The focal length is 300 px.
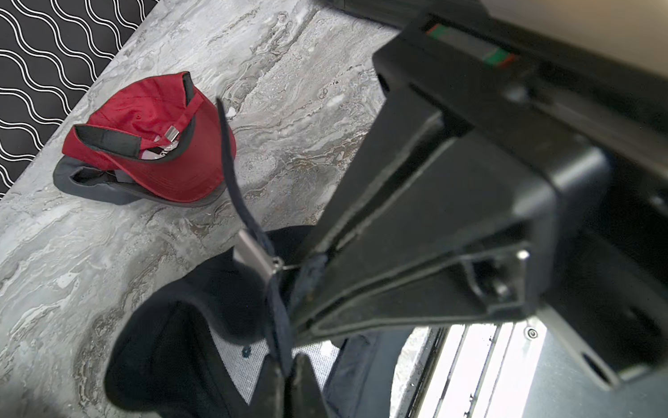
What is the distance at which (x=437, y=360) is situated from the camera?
14.64 inches

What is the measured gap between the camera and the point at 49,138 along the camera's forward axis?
0.481 m

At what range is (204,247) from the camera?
41.5 cm

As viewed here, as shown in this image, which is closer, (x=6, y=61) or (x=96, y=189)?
(x=96, y=189)

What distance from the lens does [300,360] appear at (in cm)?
8.9

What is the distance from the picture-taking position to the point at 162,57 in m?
0.533

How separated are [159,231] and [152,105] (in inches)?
7.69

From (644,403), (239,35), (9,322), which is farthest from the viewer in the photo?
(239,35)

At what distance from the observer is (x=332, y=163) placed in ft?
1.485

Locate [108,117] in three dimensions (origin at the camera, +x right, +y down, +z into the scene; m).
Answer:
(-0.349, -0.133, 0.415)

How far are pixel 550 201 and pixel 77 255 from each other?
56.5cm

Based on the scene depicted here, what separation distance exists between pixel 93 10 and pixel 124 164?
36.8 cm

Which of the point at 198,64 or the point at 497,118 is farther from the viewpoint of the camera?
the point at 198,64

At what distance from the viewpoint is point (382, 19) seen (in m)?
0.515

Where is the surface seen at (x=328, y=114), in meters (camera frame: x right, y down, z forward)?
(-0.013, -0.142, 0.480)

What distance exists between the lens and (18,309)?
0.390 meters

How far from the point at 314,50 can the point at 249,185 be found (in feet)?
0.843

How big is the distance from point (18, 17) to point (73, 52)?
9.0 centimetres

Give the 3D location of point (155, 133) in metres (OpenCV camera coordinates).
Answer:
(-0.291, -0.116, 0.447)

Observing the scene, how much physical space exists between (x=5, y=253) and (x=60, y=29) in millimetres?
371

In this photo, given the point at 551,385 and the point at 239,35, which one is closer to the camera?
the point at 551,385

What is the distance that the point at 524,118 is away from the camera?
0.081m

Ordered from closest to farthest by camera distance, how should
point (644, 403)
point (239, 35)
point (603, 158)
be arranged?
point (603, 158) → point (644, 403) → point (239, 35)
